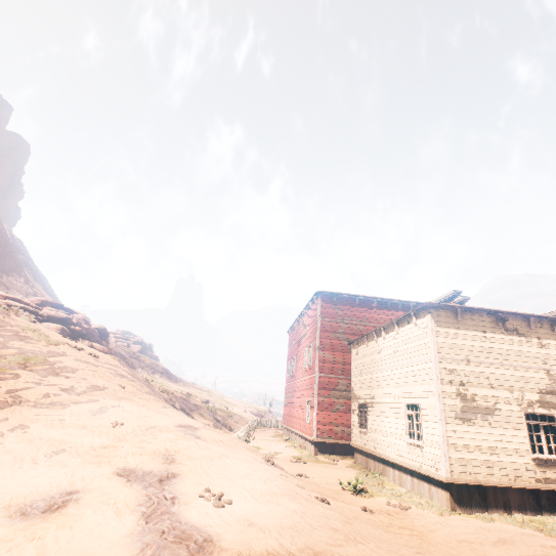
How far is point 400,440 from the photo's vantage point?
48.7ft

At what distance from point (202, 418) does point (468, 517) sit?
26149 mm

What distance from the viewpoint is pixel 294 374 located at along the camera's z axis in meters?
32.9

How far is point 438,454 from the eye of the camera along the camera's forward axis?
12011 millimetres

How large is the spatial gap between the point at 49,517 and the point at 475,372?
13.6 meters

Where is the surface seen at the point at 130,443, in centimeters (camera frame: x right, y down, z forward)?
(-412, 465, 951)

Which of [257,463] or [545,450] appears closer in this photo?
[257,463]

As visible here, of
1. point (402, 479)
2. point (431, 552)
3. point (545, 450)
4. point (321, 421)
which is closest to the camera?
point (431, 552)

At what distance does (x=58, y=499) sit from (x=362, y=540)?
6.26 metres

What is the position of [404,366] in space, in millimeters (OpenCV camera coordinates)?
(5832, 4021, 15123)

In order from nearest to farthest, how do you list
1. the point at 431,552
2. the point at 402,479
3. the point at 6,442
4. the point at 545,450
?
the point at 431,552 → the point at 6,442 → the point at 545,450 → the point at 402,479

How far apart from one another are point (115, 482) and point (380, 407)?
13363 millimetres

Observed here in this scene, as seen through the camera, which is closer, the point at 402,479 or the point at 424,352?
the point at 424,352

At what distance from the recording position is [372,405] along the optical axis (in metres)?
18.4

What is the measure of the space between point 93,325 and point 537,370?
35.7 metres

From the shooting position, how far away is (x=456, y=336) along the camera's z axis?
13.3 m

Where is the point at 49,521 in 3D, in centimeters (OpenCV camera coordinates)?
(-397, 424, 601)

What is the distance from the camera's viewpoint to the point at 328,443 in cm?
2212

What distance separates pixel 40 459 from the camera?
793 centimetres

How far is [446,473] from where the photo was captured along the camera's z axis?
11514mm

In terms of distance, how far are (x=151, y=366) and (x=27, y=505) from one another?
185 ft

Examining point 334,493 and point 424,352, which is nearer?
point 334,493

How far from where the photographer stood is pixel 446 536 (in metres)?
9.07
